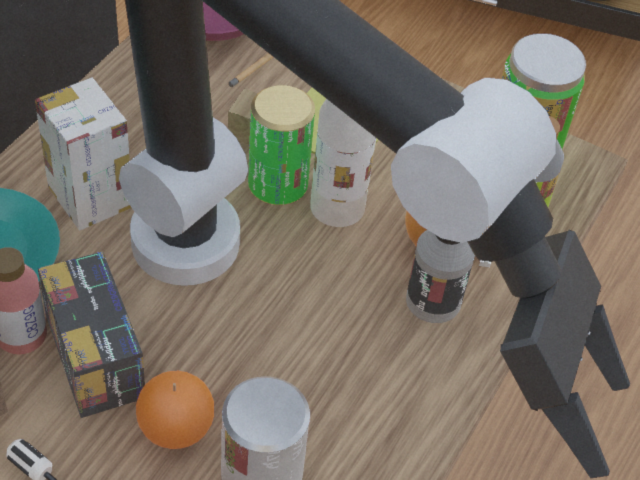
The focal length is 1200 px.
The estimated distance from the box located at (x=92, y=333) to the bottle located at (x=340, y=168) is 306 millimetres.
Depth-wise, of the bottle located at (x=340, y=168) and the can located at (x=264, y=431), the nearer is the can.
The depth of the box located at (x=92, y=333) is 1082 millimetres.
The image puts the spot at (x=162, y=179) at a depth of 1111 millimetres.
